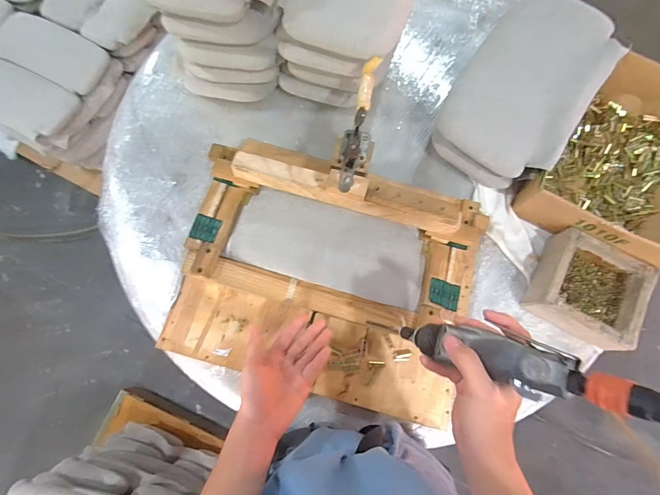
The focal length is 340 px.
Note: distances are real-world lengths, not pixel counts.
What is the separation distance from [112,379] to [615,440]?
1921 millimetres

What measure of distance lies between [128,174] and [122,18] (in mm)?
1057

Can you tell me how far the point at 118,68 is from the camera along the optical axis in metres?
1.321

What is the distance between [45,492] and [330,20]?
1.141 m

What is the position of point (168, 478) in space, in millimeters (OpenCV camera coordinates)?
(-433, 618, 919)

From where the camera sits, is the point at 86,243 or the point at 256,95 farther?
the point at 86,243

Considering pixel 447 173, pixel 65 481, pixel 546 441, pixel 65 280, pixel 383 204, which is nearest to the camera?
pixel 383 204

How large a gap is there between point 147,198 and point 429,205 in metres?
0.561

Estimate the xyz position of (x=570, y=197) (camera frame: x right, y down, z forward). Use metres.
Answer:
(0.510, -0.105, 0.727)

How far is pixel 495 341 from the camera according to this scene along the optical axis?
35.0 centimetres

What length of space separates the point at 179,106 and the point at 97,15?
1.060 metres

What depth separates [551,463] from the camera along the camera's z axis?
48.70 inches

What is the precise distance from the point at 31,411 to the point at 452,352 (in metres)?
1.669

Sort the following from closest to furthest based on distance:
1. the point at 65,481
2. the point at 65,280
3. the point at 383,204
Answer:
1. the point at 383,204
2. the point at 65,481
3. the point at 65,280

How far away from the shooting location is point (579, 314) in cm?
60.6

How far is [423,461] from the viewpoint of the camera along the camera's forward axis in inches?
19.57

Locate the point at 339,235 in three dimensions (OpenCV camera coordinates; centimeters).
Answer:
(1.6, -2.1, 61.9)

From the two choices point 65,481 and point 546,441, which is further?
point 546,441

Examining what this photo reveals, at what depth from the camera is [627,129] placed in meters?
0.786

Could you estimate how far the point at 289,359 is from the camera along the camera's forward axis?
0.501m

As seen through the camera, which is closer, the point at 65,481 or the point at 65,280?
the point at 65,481

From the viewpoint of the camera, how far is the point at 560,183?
744 millimetres

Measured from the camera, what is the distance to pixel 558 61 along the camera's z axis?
0.699 m
